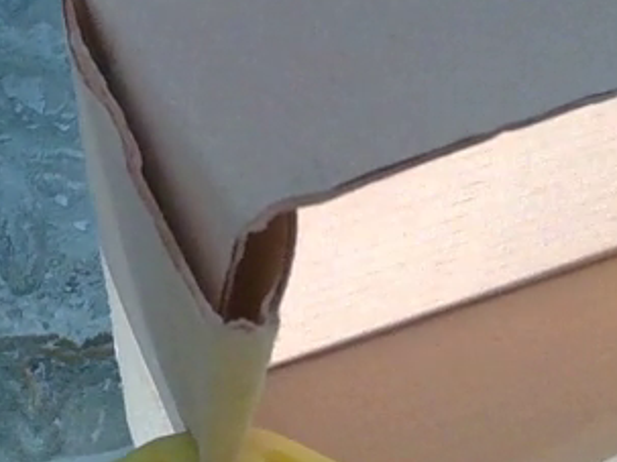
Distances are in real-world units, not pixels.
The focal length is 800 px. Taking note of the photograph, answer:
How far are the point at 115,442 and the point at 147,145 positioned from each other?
0.359 feet

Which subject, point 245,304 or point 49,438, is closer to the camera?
point 245,304

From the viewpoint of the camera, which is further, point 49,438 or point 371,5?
point 49,438

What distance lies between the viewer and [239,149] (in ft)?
0.216

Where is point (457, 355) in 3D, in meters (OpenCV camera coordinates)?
(0.030, 0.026, 0.175)

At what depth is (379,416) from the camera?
0.546ft

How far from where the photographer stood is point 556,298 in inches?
7.18

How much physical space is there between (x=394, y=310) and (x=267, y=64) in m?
0.106

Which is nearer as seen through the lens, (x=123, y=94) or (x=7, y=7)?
(x=123, y=94)

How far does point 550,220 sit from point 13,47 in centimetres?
12.1

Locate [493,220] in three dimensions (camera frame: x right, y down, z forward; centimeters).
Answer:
(3.6, -0.2, 16.2)

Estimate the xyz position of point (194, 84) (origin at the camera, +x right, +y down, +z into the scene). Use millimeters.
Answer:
(-10, -13, 69)

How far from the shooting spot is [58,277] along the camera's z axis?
0.167 meters

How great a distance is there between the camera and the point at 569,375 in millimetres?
178

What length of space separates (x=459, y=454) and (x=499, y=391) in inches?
0.62

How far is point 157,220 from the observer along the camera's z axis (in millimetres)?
74

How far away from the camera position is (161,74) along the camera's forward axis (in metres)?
0.069

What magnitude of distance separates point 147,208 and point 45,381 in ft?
0.332

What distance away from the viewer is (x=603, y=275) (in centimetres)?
18.5

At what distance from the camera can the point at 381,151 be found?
0.068 metres
